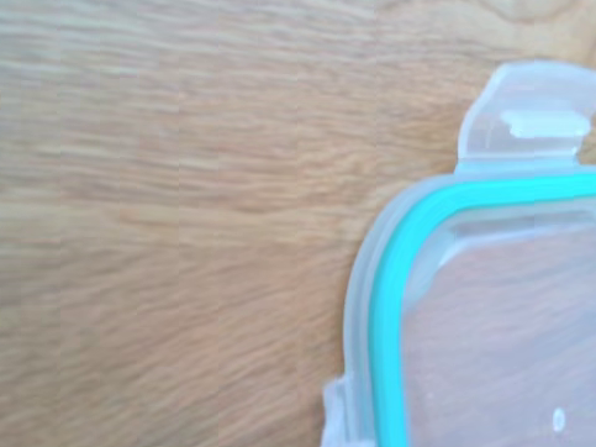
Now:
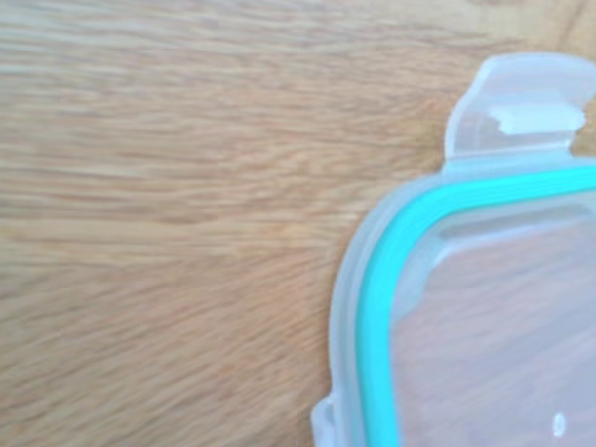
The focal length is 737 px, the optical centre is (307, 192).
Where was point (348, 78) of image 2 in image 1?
[398, 87]
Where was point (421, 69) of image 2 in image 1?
[461, 80]
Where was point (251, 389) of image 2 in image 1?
[310, 364]
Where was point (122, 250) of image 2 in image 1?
[205, 233]
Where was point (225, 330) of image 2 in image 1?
[288, 309]
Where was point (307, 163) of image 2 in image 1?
[360, 163]
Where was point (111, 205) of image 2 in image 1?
[196, 193]
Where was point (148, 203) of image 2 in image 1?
[227, 193]
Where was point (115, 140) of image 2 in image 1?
[200, 136]
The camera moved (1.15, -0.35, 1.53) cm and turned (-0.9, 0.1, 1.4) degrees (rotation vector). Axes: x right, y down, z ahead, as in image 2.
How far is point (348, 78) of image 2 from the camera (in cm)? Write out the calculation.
Match in image 1: (398, 87)
Lens distortion: small
With the camera's turn undone = (398, 87) rotated by (0.9, -0.1, -1.4) degrees = (394, 73)
Parallax in x = 394 − 348 = 46 px
Pixels from centre = 394 − 307 = 87 px
Depth = (focal length × move right − pixels from centre × move ahead) / parallax = (737 × 1.15 − 87 × 1.53) / 46 = (847.55 − 133.11) / 46 = 714.44 / 46 = 15.5 cm
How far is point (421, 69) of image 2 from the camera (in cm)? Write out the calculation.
Match in image 1: (461, 80)
Lens distortion: small
With the camera's turn undone = (461, 80) rotated by (0.9, -0.1, -1.4) degrees = (457, 64)
Parallax in x = 457 − 421 = 36 px
Pixels from centre = 457 − 307 = 150 px
Depth = (focal length × move right − pixels from centre × move ahead) / parallax = (737 × 1.15 − 150 × 1.53) / 36 = (847.55 − 229.5) / 36 = 618.05 / 36 = 17.2 cm
